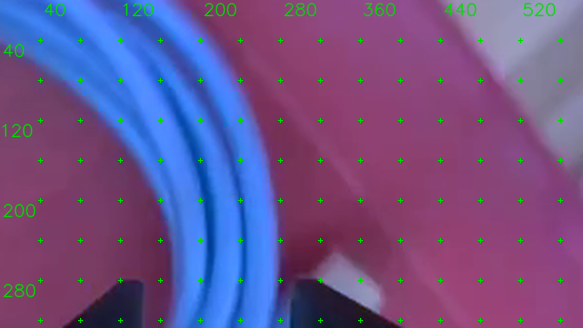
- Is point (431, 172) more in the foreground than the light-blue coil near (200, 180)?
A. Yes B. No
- B
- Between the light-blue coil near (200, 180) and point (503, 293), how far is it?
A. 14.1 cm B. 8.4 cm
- B
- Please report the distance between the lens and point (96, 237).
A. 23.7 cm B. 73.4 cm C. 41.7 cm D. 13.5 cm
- D
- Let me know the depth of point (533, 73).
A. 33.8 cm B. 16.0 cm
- B
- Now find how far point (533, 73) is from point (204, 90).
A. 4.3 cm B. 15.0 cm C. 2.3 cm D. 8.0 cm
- D
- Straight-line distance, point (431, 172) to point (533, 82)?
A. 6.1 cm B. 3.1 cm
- B
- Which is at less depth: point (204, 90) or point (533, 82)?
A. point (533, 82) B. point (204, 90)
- B
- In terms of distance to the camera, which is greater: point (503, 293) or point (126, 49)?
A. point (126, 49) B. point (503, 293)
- B
